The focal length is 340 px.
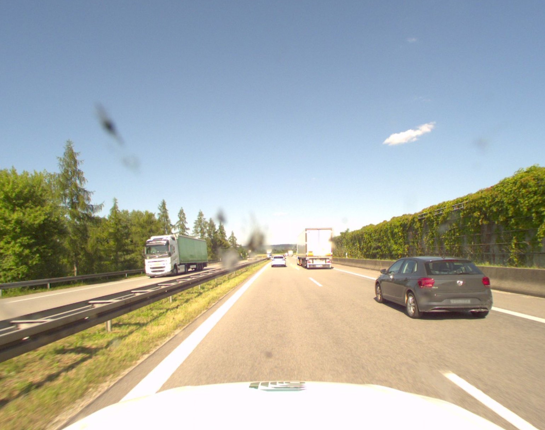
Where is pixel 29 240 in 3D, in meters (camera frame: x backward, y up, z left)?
(-22.61, -1.69, 16.06)

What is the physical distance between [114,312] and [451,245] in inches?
792

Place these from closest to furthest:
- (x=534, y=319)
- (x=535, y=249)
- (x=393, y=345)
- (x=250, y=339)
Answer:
(x=393, y=345) < (x=250, y=339) < (x=534, y=319) < (x=535, y=249)

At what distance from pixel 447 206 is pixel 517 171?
591 centimetres

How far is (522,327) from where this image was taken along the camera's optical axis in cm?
651

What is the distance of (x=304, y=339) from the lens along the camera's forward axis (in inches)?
232

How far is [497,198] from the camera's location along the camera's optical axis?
15.8m

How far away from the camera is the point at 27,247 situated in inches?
899

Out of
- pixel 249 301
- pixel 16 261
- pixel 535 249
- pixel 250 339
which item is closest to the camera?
pixel 250 339

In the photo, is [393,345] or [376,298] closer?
[393,345]

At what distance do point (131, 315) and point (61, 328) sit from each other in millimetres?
3788

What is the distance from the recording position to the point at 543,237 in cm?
1365

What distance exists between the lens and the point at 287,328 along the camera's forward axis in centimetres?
682

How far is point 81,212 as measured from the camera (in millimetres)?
31615

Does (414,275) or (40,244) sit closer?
(414,275)

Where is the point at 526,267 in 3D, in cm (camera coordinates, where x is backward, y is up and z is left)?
(-1362, -211, -1019)

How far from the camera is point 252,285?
1675cm

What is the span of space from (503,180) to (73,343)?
17514mm

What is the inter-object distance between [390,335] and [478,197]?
1411cm

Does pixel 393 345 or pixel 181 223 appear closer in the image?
pixel 393 345

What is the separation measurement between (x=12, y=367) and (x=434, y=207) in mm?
23073

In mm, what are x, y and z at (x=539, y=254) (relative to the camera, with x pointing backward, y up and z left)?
(-13795, -1606, -10809)

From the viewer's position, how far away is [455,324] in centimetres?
690
